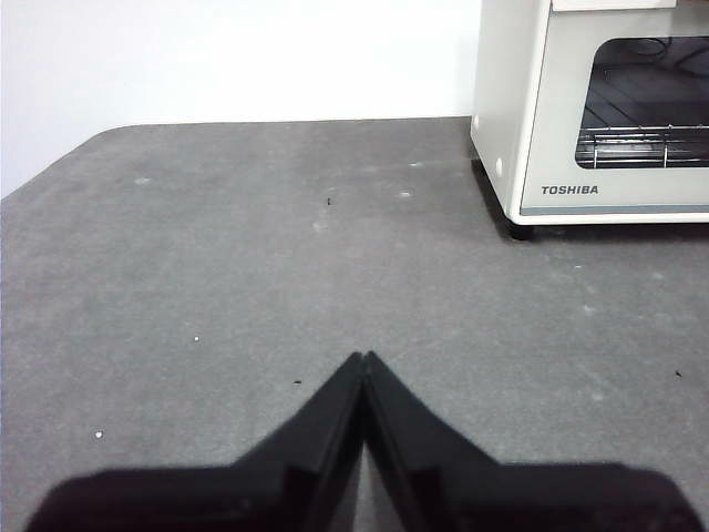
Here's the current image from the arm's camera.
Tell me the distance from the viewpoint to the surface at (18, 223). In inches, please.

18.6

Tell me the distance from the viewpoint to the surface at (134, 296). In inches, please.

14.4

Tell me the distance from the viewpoint to the surface at (91, 408). In inches, please.

11.0

Tell me the distance from the viewpoint to the surface at (17, 309). In inches, please.

14.1

Tell me the distance from the viewpoint to the surface at (525, 432). In inches, please.

10.1

Tell me the distance from the viewpoint to the surface at (452, 360). In inches, please.

11.9

distance camera the surface at (410, 353)
In inches, please.

12.1

